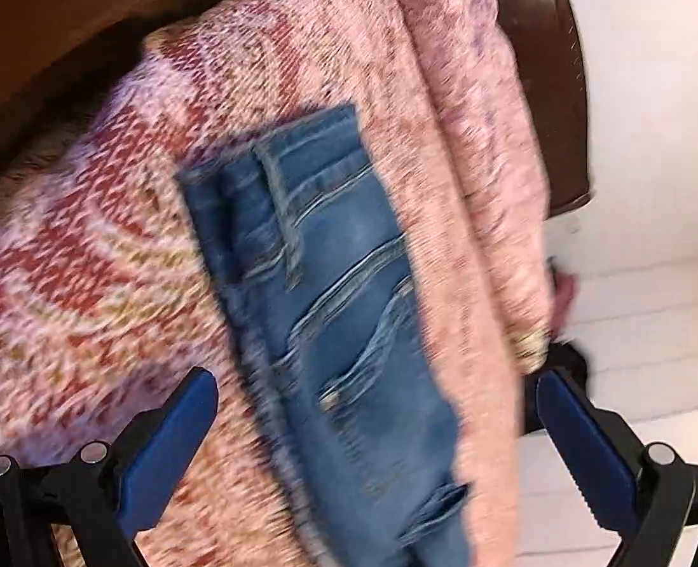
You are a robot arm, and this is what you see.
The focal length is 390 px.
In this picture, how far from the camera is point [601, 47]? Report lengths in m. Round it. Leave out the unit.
1.36
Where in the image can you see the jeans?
[338, 282]
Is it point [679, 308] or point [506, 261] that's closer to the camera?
point [506, 261]
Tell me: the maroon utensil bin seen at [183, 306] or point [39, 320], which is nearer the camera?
Maroon utensil bin not found.
